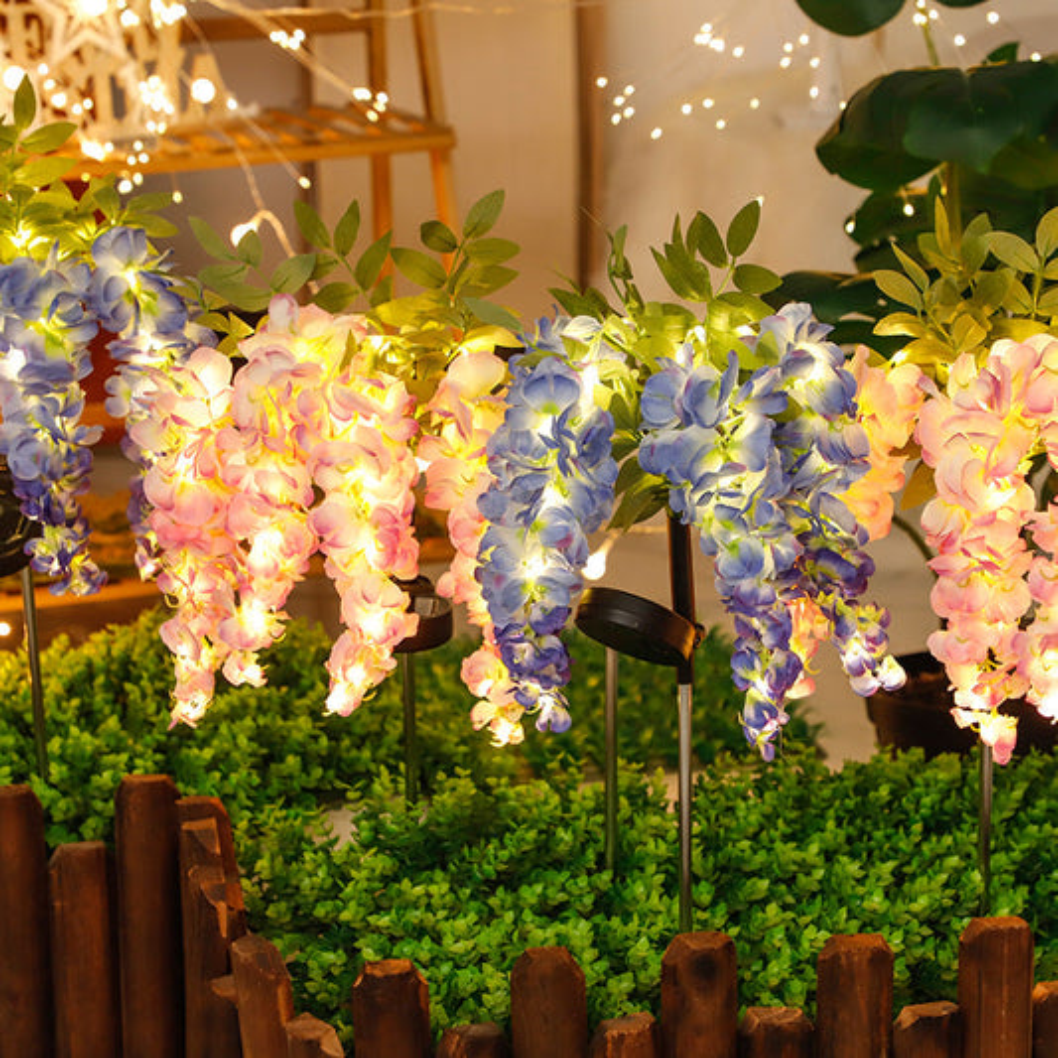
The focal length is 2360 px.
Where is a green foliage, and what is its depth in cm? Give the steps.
Position in the image: (374, 286)
Opposite edges: (199, 274), (509, 282)
Size in the image = sqrt((509 - 199)^2 + (282 - 274)^2) = 310 px
True size ≈ 20.7 cm
Distance = focal length * true size / size in the image = 2360 * 20.7 / 310 = 157.6 cm
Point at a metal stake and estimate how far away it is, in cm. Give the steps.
Position in the image: (685, 812)
Opposite edges: (683, 683), (685, 931)
Size in the image = sqrt((685 - 683)^2 + (931 - 683)^2) = 248 px
True size ≈ 16.8 cm
Distance = focal length * true size / size in the image = 2360 * 16.8 / 248 = 159.9 cm
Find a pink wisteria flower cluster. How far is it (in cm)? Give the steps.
Position in the image: (282, 499)
Opposite edges: (263, 681), (294, 304)
Size in the image = sqrt((294 - 263)^2 + (681 - 304)^2) = 378 px
True size ≈ 24.2 cm
Distance = focal length * true size / size in the image = 2360 * 24.2 / 378 = 151.1 cm
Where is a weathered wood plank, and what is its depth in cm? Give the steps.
Position in the image: (626, 1039)
Opposite edges: (592, 1043), (660, 1033)
Size in the image = sqrt((660 - 592)^2 + (1043 - 1033)^2) = 69 px
True size ≈ 4.3 cm
Distance = focal length * true size / size in the image = 2360 * 4.3 / 69 = 147.1 cm
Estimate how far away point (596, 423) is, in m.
1.399
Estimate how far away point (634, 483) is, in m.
1.482
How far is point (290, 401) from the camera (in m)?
1.496
